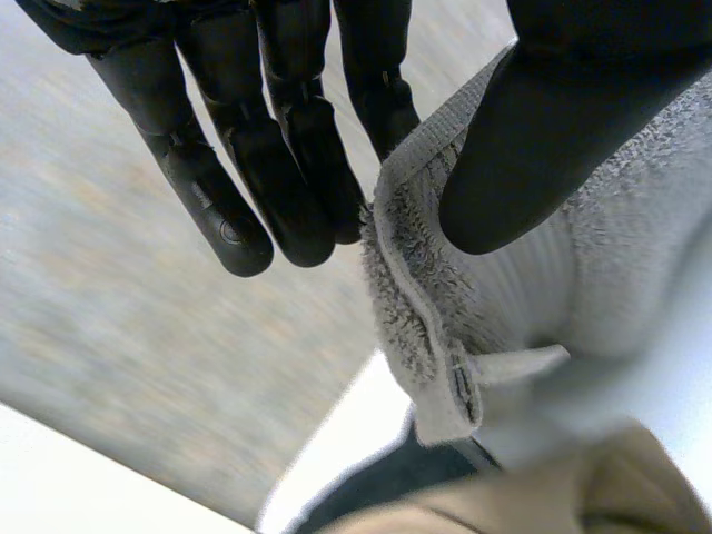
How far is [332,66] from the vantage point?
59.2cm

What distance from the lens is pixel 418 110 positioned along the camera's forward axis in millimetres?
635

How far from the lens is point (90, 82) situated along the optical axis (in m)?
0.504

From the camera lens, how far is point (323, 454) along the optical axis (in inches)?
22.49

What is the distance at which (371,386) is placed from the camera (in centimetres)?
56.9

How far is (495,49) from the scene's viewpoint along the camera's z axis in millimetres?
654

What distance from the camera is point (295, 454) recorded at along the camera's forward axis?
0.668 metres
